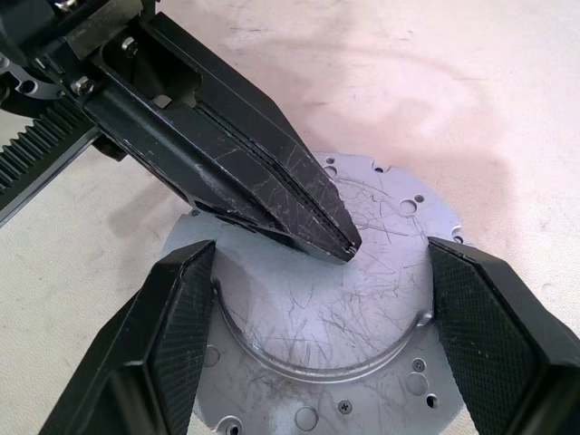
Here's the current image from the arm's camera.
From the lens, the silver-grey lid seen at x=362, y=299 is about 92 mm away.
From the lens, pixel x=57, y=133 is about 92 mm away.
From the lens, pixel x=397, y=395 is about 83 mm away.
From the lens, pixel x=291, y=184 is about 86 mm away.
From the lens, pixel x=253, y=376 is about 87 mm away.
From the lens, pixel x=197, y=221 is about 108 mm away.
